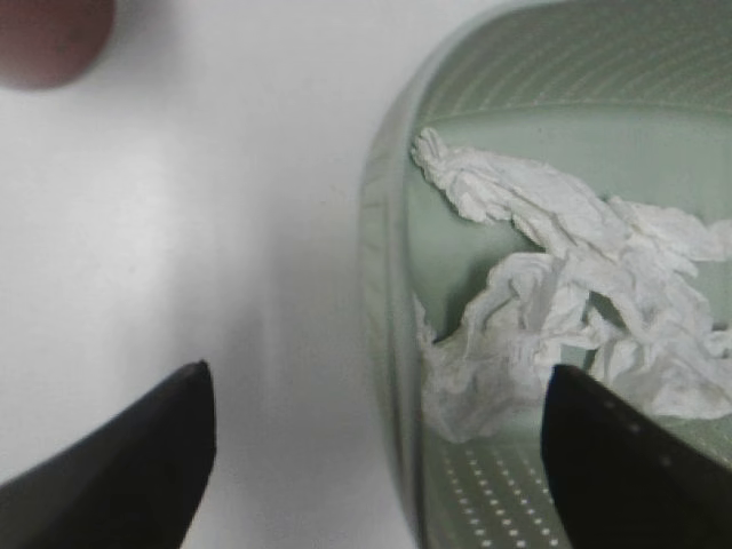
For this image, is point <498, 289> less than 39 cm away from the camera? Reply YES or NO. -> YES.
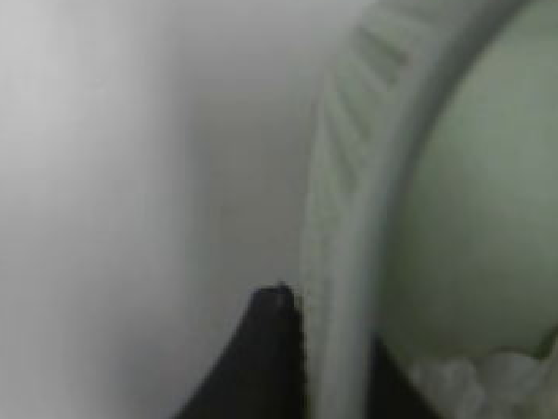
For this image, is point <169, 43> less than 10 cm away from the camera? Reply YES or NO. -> NO.
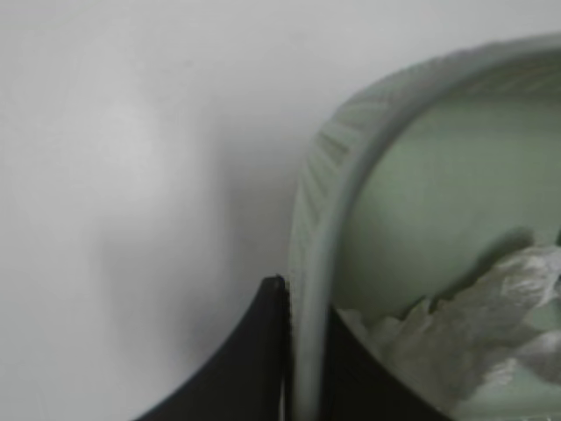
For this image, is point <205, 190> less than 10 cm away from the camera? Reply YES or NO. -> NO.
